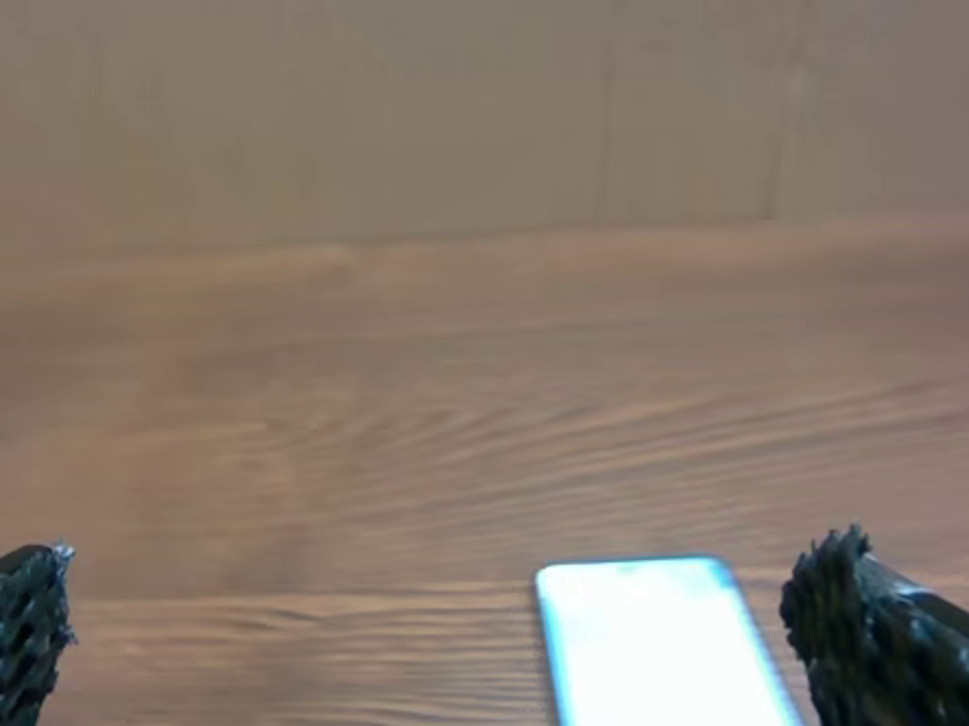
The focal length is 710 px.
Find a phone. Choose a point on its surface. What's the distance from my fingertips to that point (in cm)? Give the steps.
Where the fingertips would meet: pixel (400, 586), depth: about 9.5 cm
Phone: pixel (655, 648), depth: about 26.6 cm
Ahead = object depth - fingertip depth = 26.6 - 9.5 = 17.1 cm
Right of the fingertips: about 9.5 cm
Down from the fingertips: about 8.5 cm
Total distance = sqrt(ahead^2 + right^2 + down^2) = sqrt(17.1^2 + 9.5^2 + 8.5^2) = 21.3 cm
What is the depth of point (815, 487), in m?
0.334
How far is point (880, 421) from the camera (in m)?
0.371
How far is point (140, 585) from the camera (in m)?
0.311
